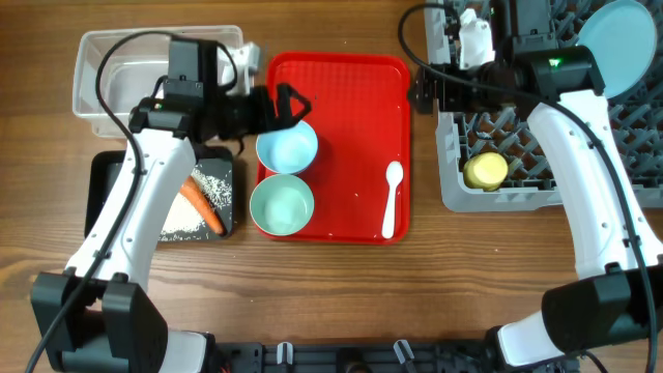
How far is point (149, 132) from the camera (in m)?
0.52
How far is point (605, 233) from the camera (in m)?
0.42
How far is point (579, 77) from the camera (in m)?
0.47
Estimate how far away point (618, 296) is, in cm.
39.7
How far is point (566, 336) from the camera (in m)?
0.46
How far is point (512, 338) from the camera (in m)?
0.65
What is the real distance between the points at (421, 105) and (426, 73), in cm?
4.4
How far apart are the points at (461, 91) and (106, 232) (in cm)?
46.4
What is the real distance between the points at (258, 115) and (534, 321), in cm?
45.1
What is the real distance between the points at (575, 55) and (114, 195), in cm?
48.6
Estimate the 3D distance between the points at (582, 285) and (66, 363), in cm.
47.4
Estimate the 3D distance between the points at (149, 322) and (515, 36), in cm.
48.8
